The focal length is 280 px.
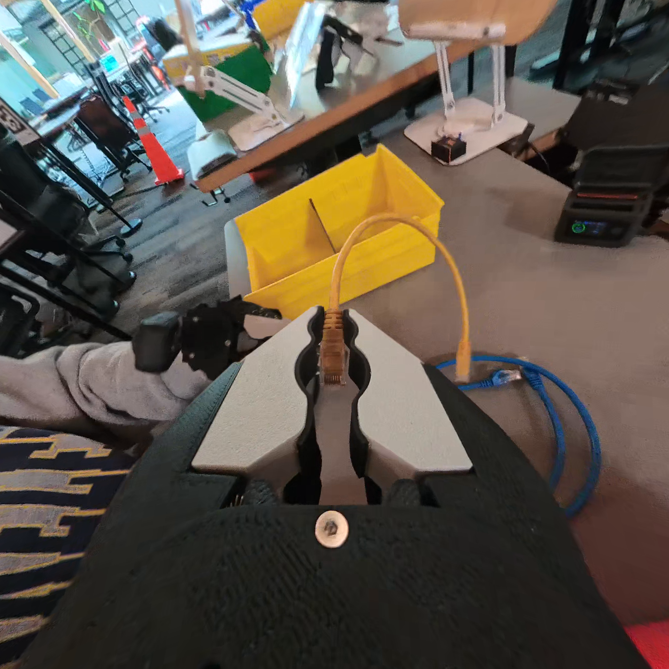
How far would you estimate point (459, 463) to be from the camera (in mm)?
65

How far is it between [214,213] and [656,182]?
2591 millimetres

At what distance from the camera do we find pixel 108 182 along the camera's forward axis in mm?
3926

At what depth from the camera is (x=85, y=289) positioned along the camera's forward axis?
209.8 centimetres

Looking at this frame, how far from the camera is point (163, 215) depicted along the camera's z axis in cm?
268.6

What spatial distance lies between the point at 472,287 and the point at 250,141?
1.991ft

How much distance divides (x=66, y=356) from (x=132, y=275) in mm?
2207

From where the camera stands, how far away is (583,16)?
1.47 metres

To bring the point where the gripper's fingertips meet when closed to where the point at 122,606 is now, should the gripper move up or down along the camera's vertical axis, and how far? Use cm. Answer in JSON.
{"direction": "down", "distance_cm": 5.4}

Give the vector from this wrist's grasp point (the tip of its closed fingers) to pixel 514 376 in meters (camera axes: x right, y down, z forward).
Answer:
(0.192, 0.058, 0.145)

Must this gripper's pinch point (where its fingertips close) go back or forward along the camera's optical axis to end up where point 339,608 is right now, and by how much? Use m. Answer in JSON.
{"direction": "back", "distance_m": 0.112}

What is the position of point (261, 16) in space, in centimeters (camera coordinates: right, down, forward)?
(-35.0, -151.9, 134.0)

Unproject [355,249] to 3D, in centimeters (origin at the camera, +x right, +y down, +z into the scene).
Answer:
(2.7, -10.8, 35.6)

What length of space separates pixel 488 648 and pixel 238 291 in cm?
57.3

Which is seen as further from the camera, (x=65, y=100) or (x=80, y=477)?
(x=65, y=100)

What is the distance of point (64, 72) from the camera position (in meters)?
4.48

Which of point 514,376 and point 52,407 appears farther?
point 52,407

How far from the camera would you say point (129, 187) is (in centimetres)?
353.9

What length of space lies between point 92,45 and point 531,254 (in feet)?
23.79

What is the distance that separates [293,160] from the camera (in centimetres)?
68.9

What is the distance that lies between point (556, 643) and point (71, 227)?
9.780 feet

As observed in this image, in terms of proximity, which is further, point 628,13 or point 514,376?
point 628,13

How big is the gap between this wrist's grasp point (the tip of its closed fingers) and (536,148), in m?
0.60

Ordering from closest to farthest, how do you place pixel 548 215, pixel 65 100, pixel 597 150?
pixel 597 150, pixel 548 215, pixel 65 100

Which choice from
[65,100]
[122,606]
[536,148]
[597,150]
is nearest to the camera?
[122,606]

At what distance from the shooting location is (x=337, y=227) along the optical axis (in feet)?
1.78

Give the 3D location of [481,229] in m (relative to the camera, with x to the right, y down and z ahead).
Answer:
(0.227, -0.162, 0.435)
